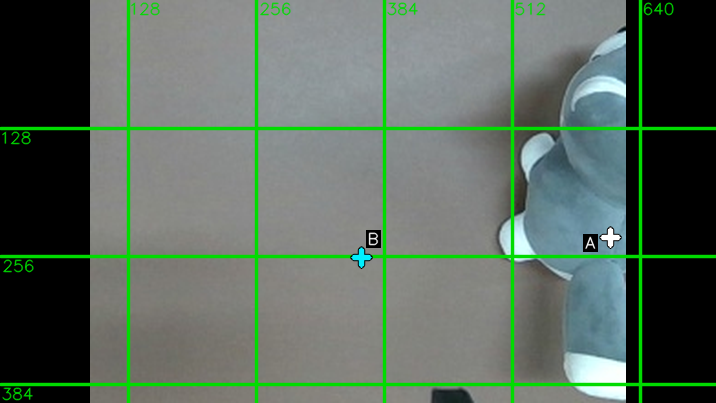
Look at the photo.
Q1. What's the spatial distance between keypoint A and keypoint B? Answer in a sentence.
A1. Measured point to point, keypoint A and keypoint B are 20.0 centimetres apart.

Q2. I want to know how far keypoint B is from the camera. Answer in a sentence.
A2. From the viewpoint of this photo, keypoint B is 63.1 centimetres away.

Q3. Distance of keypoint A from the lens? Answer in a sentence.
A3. Keypoint A lies at roughly 56.3 centimetres from the camera.

